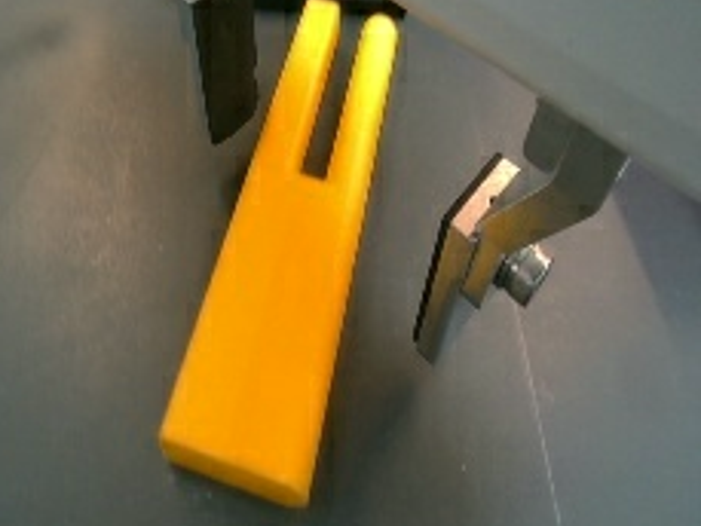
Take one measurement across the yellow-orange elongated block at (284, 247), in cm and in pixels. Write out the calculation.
Real span: about 3.9 cm
Edge pixels: (228, 236), (354, 261)
Apparent span = sqrt((354 - 228)^2 + (261 - 236)^2) = 128 px
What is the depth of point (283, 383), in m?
0.127
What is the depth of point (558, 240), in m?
0.171
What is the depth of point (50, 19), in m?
0.207
